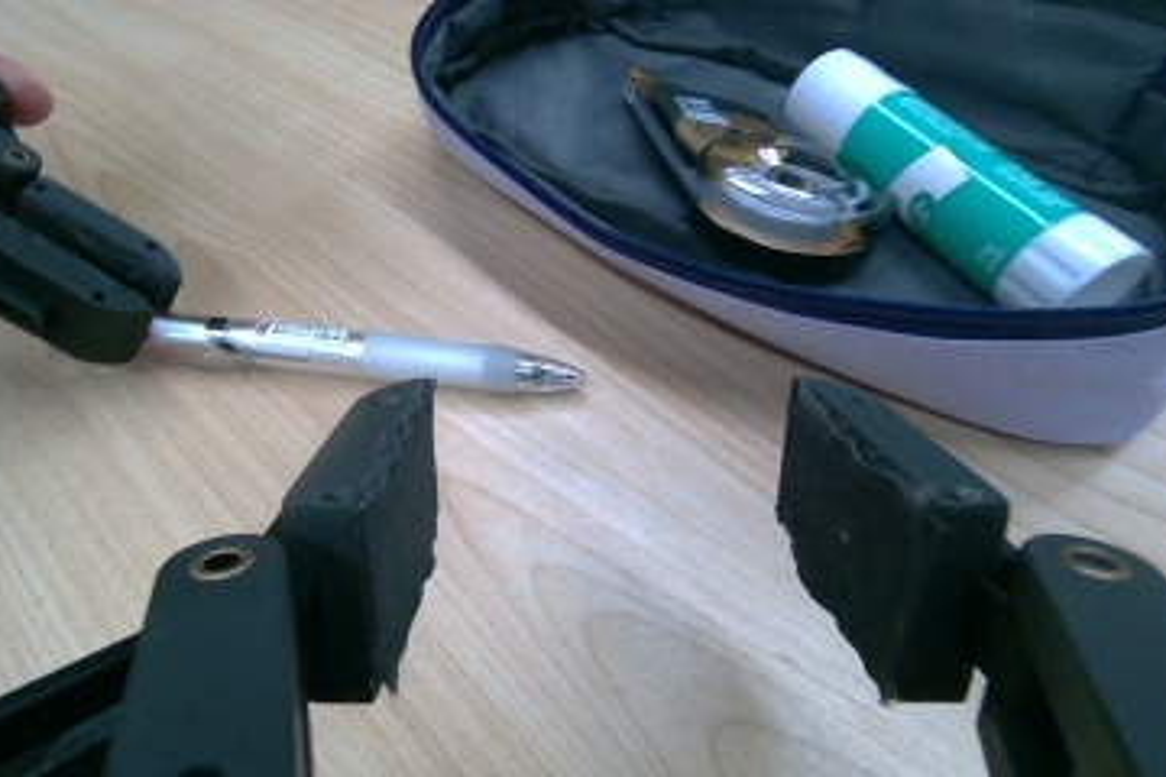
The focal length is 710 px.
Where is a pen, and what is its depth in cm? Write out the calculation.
Pixel: (212, 341)
Edge pixels: (151, 334), (580, 373)
Size in pixels = √((580 - 151)² + (373 - 334)²) = 431 px
True size ≈ 11.2 cm
Depth = focal length × true size / size in pixels = 710 × 11.2 / 431 = 18.5 cm
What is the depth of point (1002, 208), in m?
0.16
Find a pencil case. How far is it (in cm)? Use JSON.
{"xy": [1089, 82], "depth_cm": 18.2}
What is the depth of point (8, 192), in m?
0.17
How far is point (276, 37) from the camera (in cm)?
29.9
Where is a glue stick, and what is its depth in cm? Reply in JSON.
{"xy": [1041, 254], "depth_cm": 14.9}
